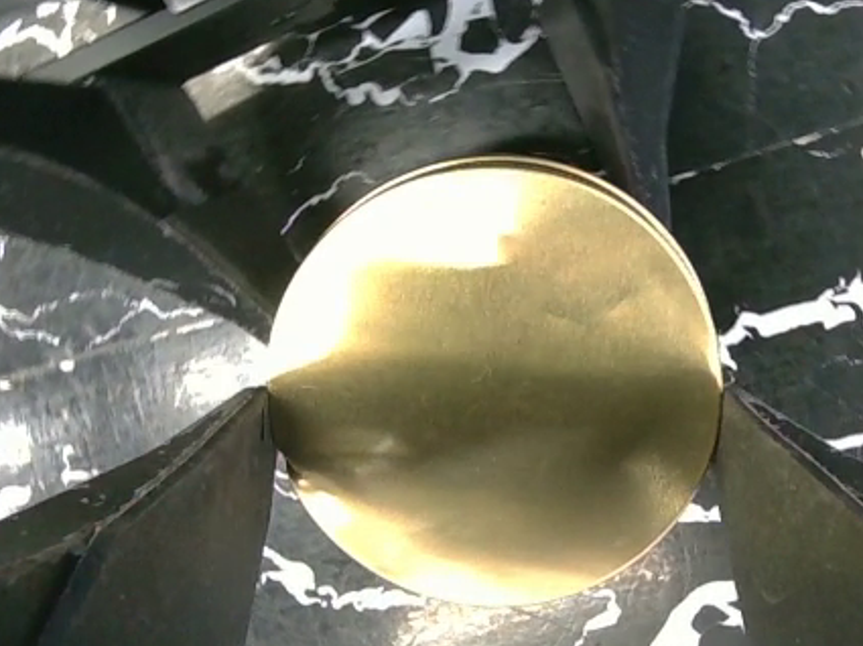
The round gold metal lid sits 0.139 m from the camera.
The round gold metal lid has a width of 0.079 m.
